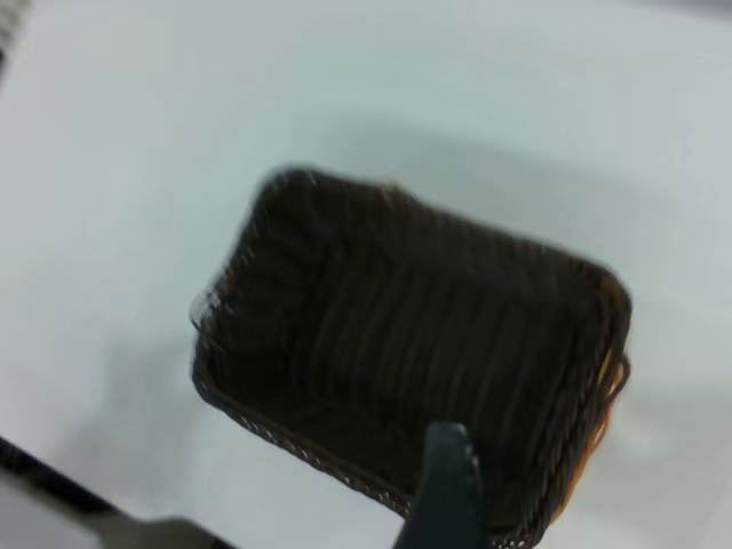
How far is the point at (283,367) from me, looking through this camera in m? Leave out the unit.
0.639
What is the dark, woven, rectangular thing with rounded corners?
It is an empty wicker-style basket.
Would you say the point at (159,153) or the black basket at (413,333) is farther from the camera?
point at (159,153)
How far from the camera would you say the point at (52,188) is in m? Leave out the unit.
0.797
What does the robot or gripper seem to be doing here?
The gripper seems to be reaching over the woven container, perhaps to pick it up or place something in it, but the exact task isn't clear.
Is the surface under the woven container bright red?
No, it's white.
